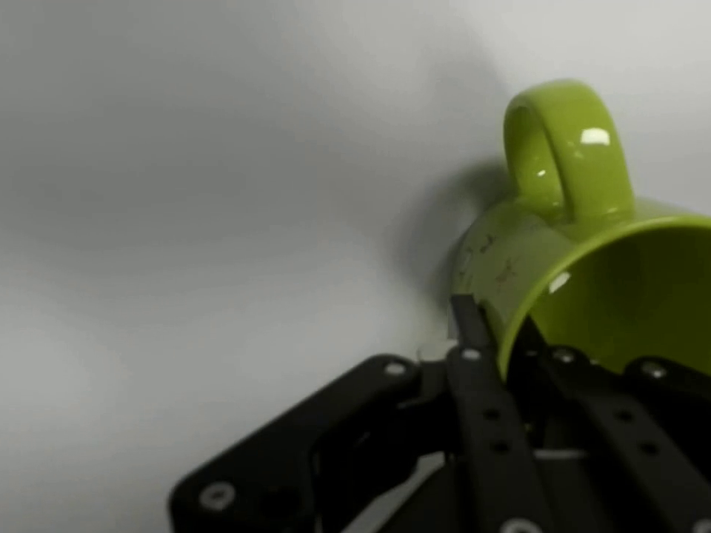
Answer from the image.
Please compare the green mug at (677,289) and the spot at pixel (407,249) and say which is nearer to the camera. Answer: the green mug at (677,289)
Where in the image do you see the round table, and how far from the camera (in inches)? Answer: not in frame
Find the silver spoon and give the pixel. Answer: not in frame
